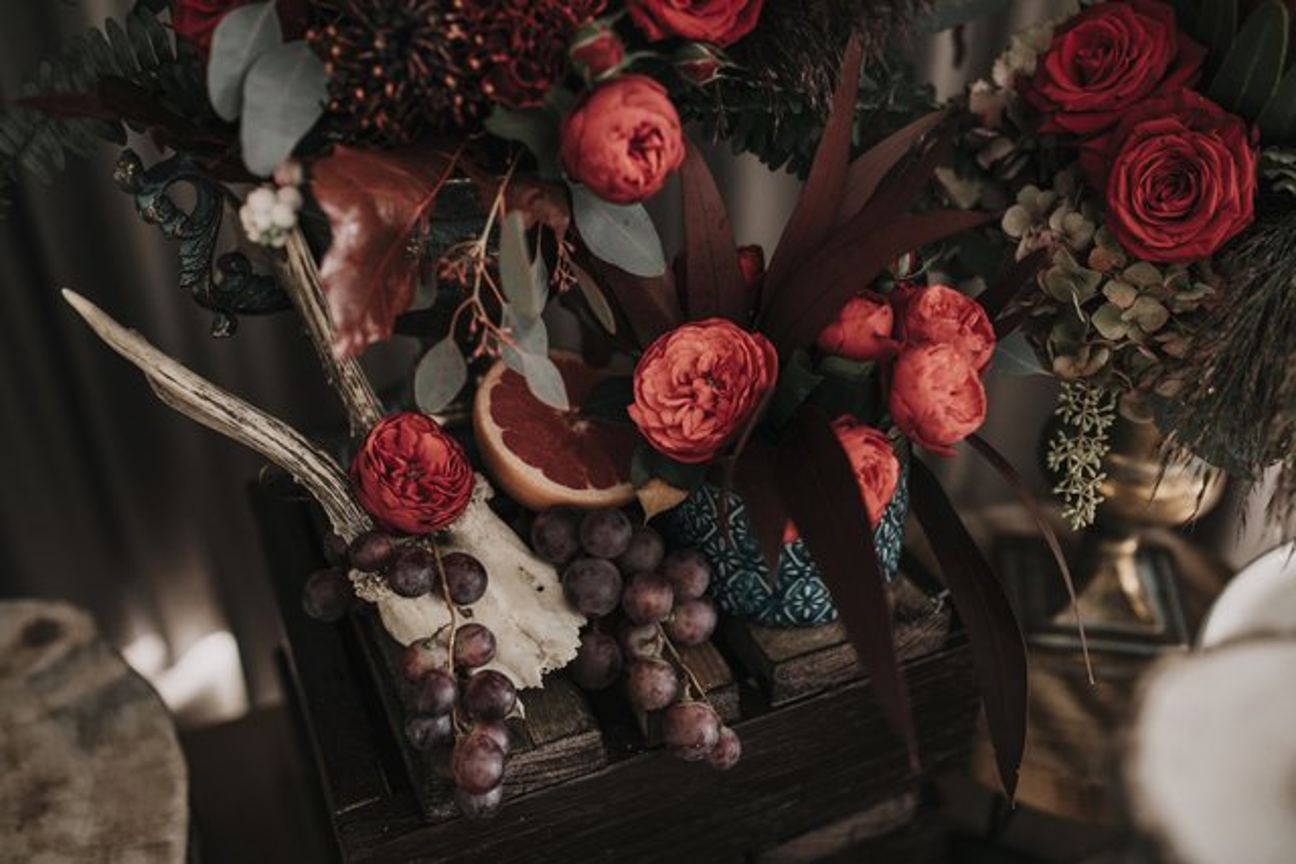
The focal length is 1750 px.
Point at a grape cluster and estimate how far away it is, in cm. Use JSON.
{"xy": [644, 622], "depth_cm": 84.5}
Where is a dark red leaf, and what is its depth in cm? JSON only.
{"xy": [843, 555], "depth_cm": 75.9}
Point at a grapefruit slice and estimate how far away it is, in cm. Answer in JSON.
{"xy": [551, 442], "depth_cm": 89.4}
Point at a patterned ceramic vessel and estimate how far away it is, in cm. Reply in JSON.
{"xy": [792, 561], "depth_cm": 85.2}
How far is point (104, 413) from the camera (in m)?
1.118
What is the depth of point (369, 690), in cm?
88.8
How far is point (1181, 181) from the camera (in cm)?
83.1
